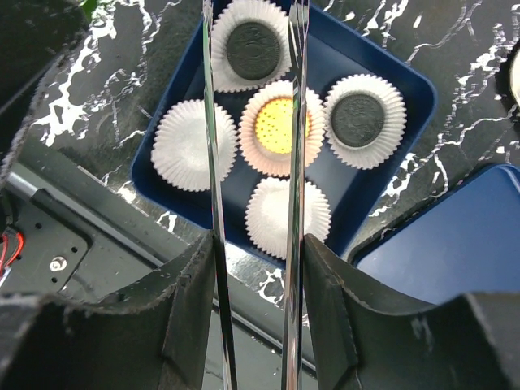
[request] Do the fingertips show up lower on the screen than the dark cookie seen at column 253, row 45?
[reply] yes
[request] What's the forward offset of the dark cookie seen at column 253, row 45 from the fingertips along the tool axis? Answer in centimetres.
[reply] 18.8 cm
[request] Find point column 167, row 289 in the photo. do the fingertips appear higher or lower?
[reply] higher
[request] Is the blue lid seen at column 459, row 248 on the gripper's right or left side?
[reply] right
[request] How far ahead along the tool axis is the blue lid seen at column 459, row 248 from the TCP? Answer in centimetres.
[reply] 8.5 cm
